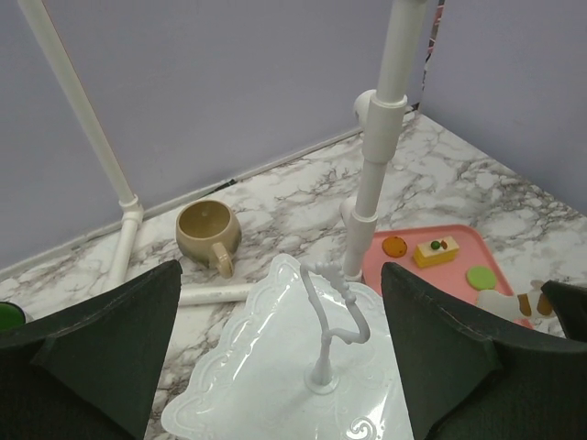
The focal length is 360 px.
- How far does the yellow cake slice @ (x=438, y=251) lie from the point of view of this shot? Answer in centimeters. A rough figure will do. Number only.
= 57
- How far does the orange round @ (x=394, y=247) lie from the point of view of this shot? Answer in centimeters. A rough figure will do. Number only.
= 61
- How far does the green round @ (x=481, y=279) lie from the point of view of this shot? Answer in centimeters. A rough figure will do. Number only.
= 57
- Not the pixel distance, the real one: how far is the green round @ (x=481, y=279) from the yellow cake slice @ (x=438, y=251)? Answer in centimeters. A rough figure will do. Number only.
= 8
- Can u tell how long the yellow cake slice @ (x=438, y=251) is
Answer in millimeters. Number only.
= 72
